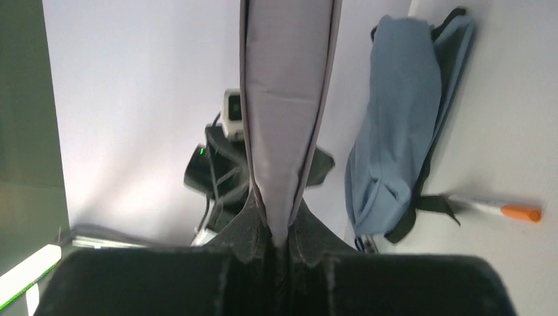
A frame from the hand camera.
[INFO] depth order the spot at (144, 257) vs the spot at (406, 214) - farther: the spot at (406, 214)
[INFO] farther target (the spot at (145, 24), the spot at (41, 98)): the spot at (41, 98)
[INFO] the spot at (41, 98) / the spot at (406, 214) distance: 2.078 meters
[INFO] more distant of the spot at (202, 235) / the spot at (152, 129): the spot at (152, 129)
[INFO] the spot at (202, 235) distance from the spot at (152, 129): 0.466 meters
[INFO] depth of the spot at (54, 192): 1.878 meters
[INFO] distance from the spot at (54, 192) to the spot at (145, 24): 1.724 meters
